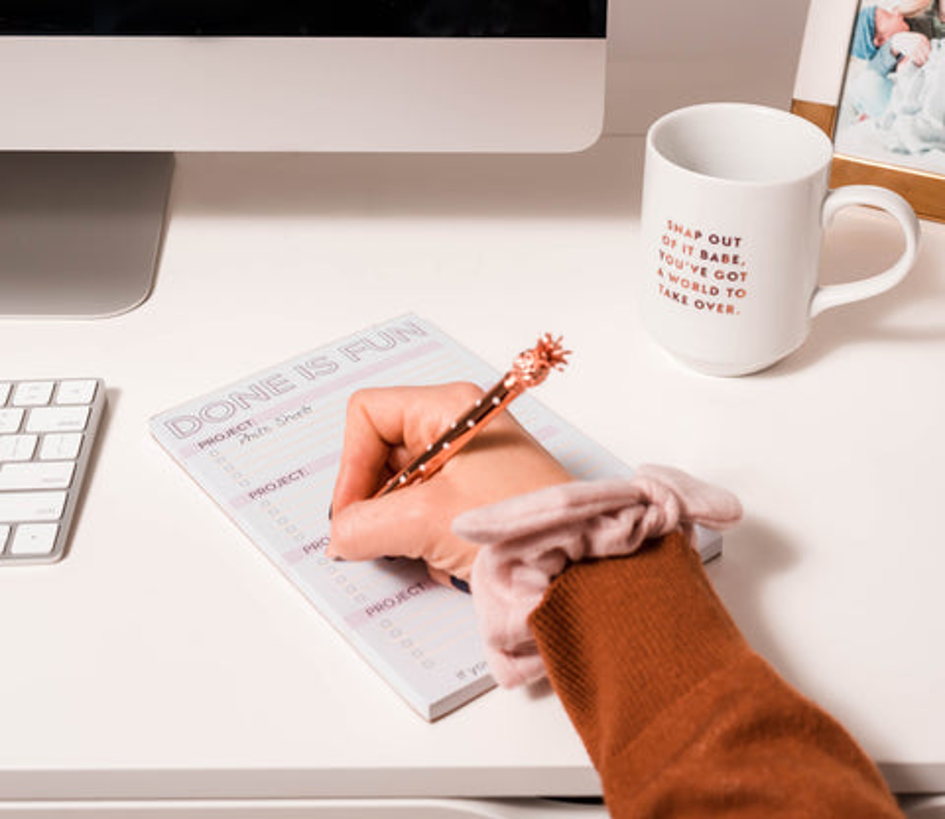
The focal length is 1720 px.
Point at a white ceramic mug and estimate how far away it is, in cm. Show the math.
Pixel: (745, 235)
Endpoints: (731, 375), (756, 107)
Size in the image = √((756 − 731)² + (375 − 107)²) = 269 px
Real size ≈ 11.7 cm
Distance from the camera = focal length × real size / size in the image = 1720 × 11.7 / 269 = 74.8 cm
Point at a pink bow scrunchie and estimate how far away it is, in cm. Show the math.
Pixel: (569, 540)
Endpoints: (475, 603), (692, 477)
Size in the image = √((692 − 475)² + (603 − 477)²) = 251 px
Real size ≈ 8.8 cm
Distance from the camera = focal length × real size / size in the image = 1720 × 8.8 / 251 = 60.3 cm
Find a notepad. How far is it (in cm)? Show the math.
Pixel: (296, 485)
Endpoints: (252, 375), (493, 682)
Size in the image = √((493 − 252)² + (682 − 375)²) = 390 px
Real size ≈ 16.0 cm
Distance from the camera = focal length × real size / size in the image = 1720 × 16.0 / 390 = 70.6 cm
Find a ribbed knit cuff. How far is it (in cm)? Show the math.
Pixel: (632, 636)
Endpoints: (560, 695), (705, 577)
Size in the image = √((705 − 560)² + (695 − 577)²) = 187 px
Real size ≈ 6.4 cm
Distance from the camera = focal length × real size / size in the image = 1720 × 6.4 / 187 = 58.9 cm
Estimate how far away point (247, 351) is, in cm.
79.8
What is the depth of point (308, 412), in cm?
74.0
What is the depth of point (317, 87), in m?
0.795
